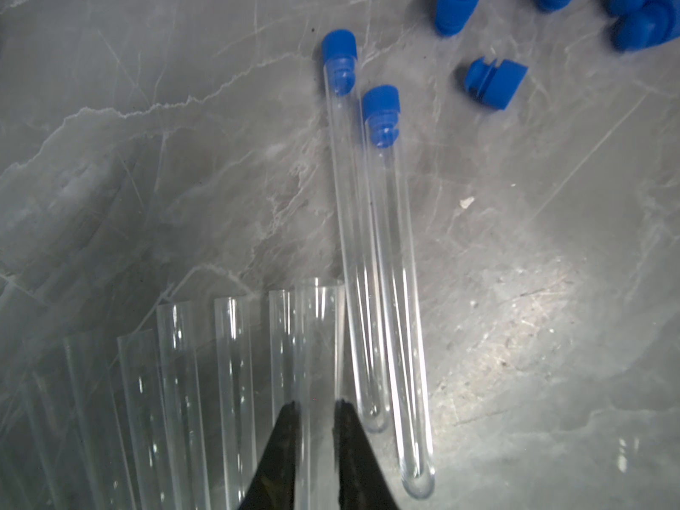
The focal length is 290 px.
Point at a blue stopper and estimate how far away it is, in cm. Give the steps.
Location: (491, 82)
Edges: (469, 67), (516, 90)
Size in the image = sqrt((516 - 469)^2 + (90 - 67)^2) = 52 px
Physical size ≈ 2.0 cm
Depth = focal length * physical size / size in the image = 290 * 2.0 / 52 = 11.2 cm
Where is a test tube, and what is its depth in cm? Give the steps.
Location: (380, 101)
Edges: (381, 293), (417, 290)
Size in the image = sqrt((417 - 381)^2 + (293 - 290)^2) = 36 px
Physical size ≈ 1.6 cm
Depth = focal length * physical size / size in the image = 290 * 1.6 / 36 = 12.9 cm
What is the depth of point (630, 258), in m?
0.115
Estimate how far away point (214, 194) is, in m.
0.142
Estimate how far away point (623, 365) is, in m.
0.114
